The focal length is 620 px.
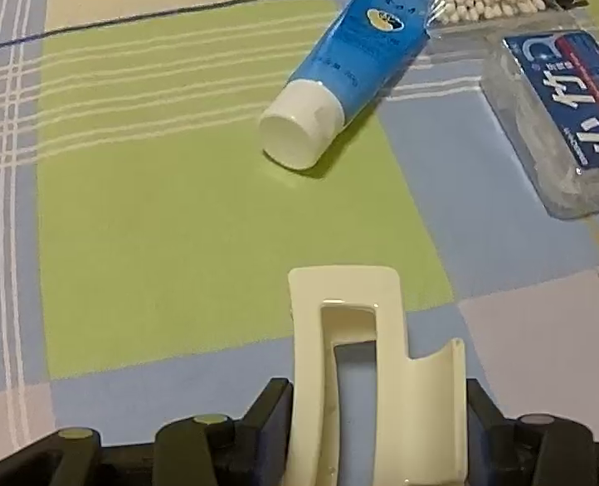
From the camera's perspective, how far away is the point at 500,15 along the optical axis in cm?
27.0

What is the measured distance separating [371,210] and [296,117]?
0.046 metres

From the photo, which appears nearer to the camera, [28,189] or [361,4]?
[28,189]

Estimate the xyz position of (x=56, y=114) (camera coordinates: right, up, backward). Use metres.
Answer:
(-0.107, 0.055, -0.252)

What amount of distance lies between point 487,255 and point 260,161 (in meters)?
0.095

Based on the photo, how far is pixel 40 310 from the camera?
209mm

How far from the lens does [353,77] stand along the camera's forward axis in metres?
0.238

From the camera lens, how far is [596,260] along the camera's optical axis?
0.226 meters

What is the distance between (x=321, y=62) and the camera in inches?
9.33

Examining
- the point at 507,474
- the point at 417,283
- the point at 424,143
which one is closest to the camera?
the point at 507,474

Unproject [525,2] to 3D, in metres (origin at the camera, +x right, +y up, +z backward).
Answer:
(0.108, 0.119, -0.272)

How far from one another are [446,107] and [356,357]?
12.7cm

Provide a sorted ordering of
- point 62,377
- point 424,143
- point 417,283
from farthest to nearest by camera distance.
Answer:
point 424,143
point 417,283
point 62,377

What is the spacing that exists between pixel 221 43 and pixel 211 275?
0.117 meters

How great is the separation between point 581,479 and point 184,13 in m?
0.270

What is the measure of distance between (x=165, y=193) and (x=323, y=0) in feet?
0.433

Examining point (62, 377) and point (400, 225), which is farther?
point (400, 225)

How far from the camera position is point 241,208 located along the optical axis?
0.763 feet

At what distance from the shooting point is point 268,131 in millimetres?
231

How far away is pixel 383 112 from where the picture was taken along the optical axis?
25.8cm

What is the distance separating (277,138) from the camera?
23.1 centimetres

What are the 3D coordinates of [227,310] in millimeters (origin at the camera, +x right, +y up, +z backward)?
(-25, -23, -213)
